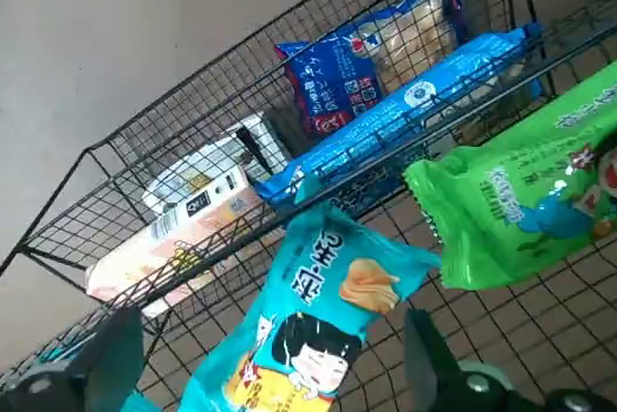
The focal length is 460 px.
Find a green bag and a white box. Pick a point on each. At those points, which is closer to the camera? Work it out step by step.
Green bag: pixel (559, 176), depth: about 14.0 cm
White box: pixel (199, 194), depth: about 35.3 cm
Depths: 14.0 < 35.3
Closer to the camera: green bag
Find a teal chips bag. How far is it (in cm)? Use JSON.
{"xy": [300, 323], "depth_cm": 15.3}
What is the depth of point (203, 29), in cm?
51.2
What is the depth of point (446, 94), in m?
0.317
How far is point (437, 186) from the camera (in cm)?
15.7
